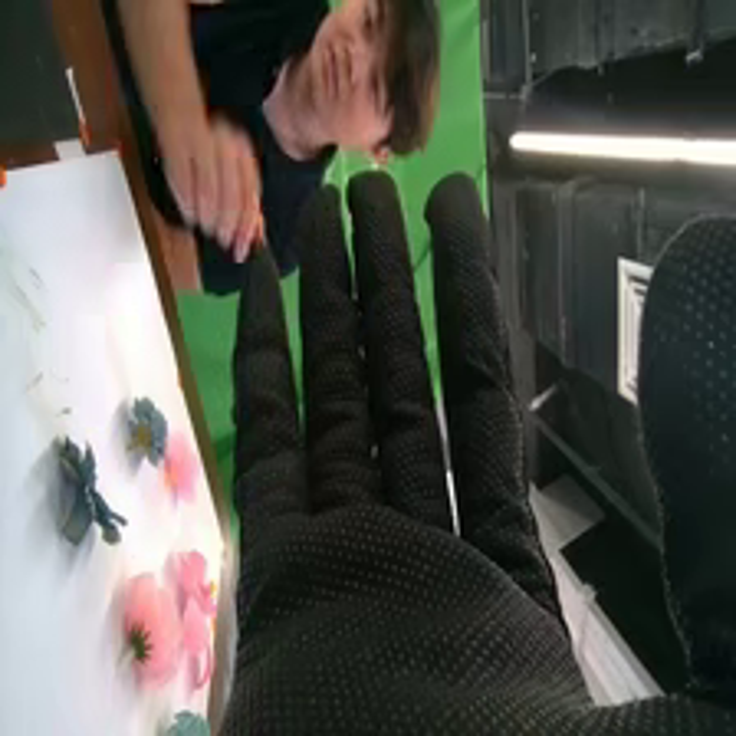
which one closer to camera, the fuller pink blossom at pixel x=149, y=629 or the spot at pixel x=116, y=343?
the fuller pink blossom at pixel x=149, y=629

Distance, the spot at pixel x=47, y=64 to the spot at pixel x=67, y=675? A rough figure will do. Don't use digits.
ten inches

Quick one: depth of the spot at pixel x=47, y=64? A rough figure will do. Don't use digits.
eleven inches

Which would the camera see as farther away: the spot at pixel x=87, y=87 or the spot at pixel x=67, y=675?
the spot at pixel x=87, y=87

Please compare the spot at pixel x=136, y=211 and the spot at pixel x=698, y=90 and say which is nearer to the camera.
the spot at pixel x=136, y=211

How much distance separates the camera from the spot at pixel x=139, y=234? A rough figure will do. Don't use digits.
fifteen inches

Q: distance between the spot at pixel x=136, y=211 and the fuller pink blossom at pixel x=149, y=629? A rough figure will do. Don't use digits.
ten inches

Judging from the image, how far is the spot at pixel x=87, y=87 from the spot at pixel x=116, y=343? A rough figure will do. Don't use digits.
six inches

